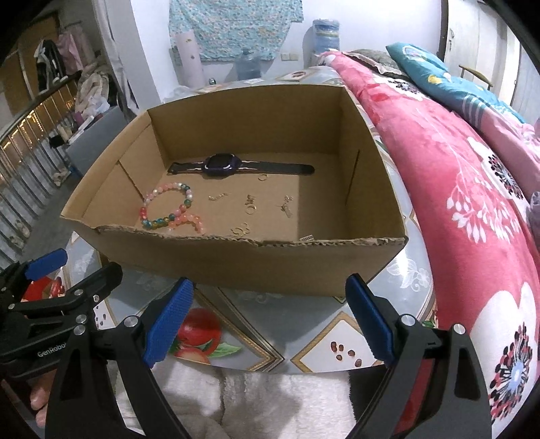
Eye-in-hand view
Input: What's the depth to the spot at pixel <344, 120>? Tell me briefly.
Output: It's roughly 0.227 m from the lens.
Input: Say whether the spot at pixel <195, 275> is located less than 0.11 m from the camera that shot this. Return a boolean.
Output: false
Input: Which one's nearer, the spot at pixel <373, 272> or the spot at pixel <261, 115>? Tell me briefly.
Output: Closer: the spot at pixel <373, 272>
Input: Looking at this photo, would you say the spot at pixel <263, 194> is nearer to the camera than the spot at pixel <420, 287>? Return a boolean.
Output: false
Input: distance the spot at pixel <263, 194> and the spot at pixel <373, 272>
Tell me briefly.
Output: Straight line: 0.180 m.
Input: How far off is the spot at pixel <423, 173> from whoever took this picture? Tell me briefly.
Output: Somewhere near 0.239 m.
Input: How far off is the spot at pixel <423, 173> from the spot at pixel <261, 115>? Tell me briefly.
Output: Roughly 0.254 m.
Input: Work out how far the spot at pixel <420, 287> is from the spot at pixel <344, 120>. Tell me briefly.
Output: They're about 0.215 m apart.
